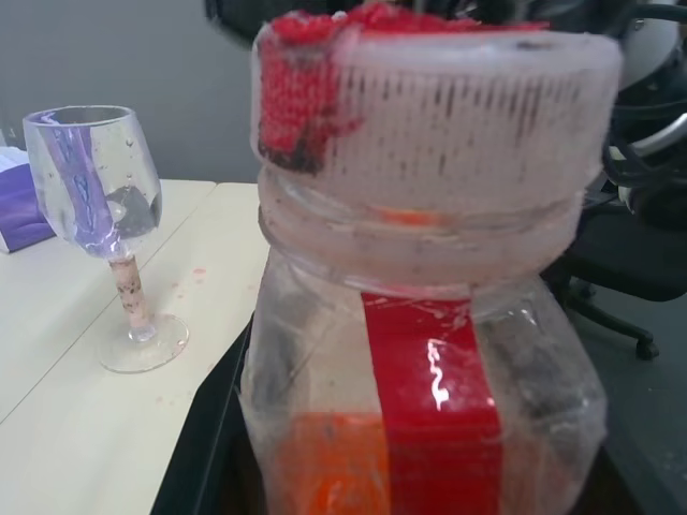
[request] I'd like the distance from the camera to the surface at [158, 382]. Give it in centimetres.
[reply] Around 30.9 centimetres.
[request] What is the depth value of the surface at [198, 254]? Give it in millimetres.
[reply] Around 462 millimetres.
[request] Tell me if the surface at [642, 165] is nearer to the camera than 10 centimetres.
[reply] No.
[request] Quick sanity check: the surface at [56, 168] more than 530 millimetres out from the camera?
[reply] No.
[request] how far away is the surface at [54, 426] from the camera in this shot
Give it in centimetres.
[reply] Around 27.6 centimetres.
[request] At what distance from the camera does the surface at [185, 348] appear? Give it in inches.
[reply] Around 13.3 inches.
